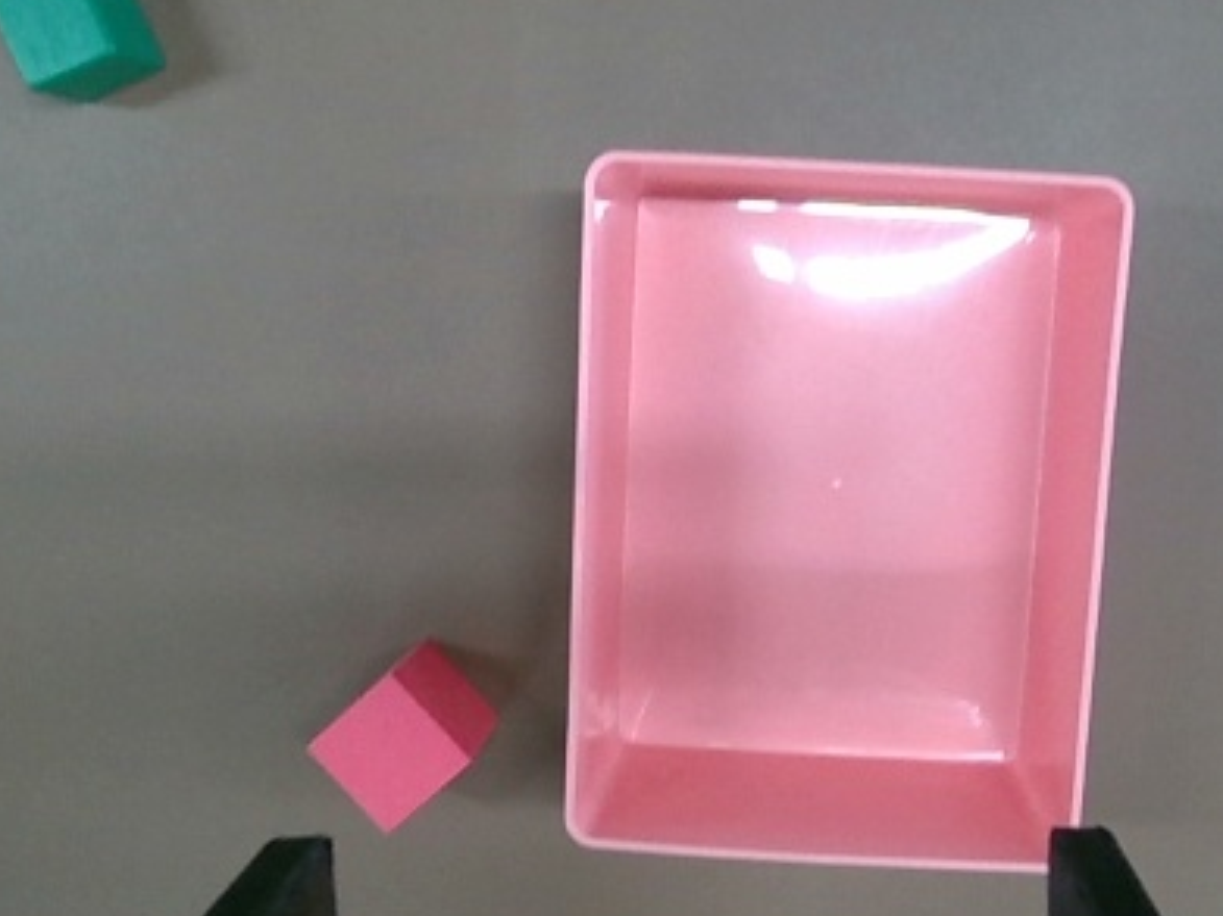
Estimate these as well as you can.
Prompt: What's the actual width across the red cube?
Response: 7.9 cm.

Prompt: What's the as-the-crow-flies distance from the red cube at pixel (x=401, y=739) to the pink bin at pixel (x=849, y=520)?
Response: 25.2 cm.

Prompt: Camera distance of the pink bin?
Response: 64.1 cm.

